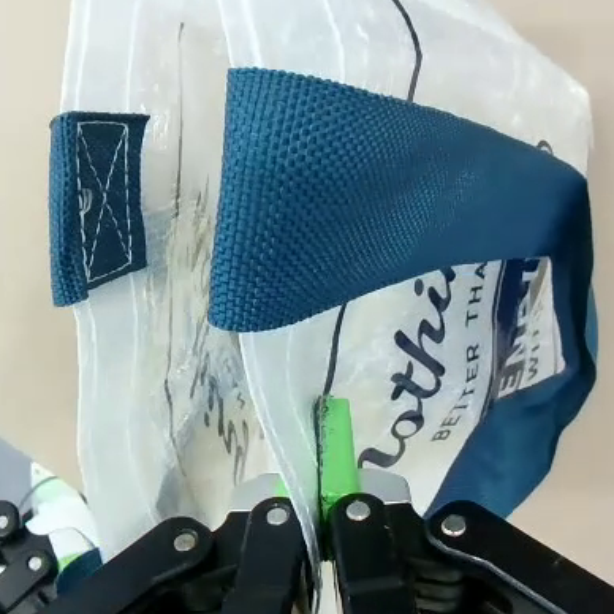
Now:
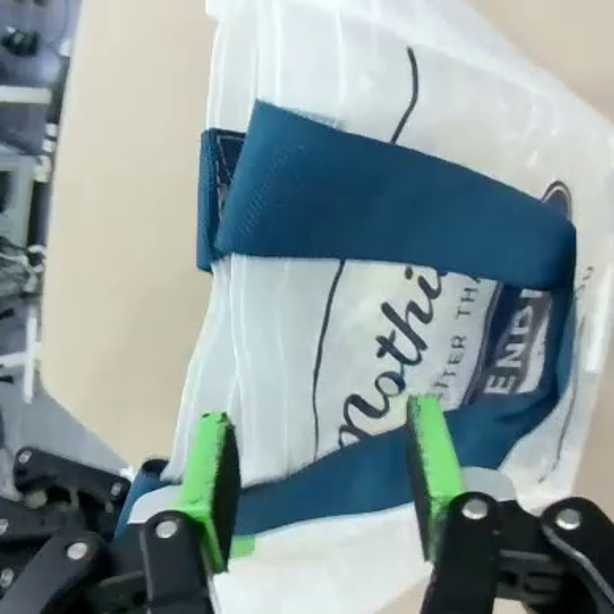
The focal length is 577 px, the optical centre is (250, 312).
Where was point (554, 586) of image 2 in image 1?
on the gripper
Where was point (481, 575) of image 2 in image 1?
on the gripper
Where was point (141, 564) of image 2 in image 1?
on the gripper
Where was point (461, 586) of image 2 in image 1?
on the gripper
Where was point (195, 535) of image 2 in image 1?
on the gripper
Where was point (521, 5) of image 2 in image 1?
out of view
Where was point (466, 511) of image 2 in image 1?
on the gripper
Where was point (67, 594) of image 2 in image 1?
on the gripper
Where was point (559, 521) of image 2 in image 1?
on the gripper
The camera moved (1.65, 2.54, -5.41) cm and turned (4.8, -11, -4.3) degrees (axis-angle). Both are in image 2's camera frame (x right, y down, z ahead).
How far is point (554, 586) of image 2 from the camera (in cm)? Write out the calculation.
Match in image 1: it moves with the camera, so can't triangulate
Estimated depth ≈ 8.7 cm
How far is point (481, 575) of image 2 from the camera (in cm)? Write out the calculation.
Match in image 1: it moves with the camera, so can't triangulate
Estimated depth ≈ 7.9 cm
